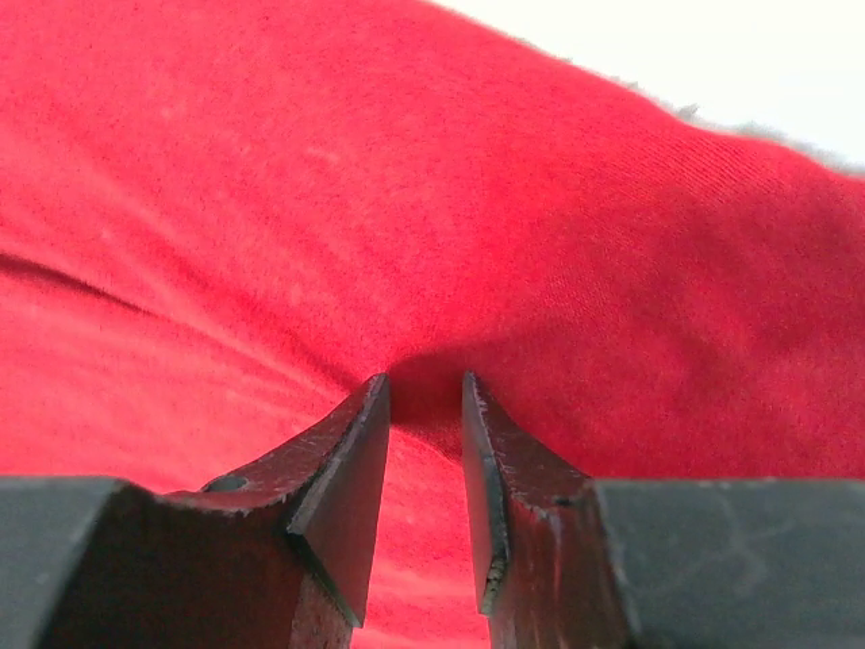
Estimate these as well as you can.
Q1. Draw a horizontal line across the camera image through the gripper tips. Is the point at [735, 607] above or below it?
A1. Below

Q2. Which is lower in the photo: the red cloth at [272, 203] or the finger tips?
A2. The finger tips

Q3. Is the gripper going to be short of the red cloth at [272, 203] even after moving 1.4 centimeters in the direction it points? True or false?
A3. True

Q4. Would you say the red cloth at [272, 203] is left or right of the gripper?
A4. left

